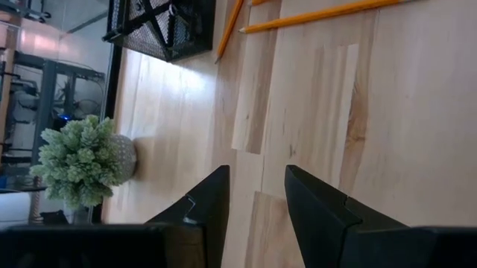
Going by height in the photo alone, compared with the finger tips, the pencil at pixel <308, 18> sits higher.
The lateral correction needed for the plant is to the left.
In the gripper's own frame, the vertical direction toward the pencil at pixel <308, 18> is up.
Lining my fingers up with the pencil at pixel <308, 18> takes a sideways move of 0.056 meters to the right.
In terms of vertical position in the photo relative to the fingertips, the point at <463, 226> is further down.
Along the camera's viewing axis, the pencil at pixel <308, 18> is 0.234 meters out.
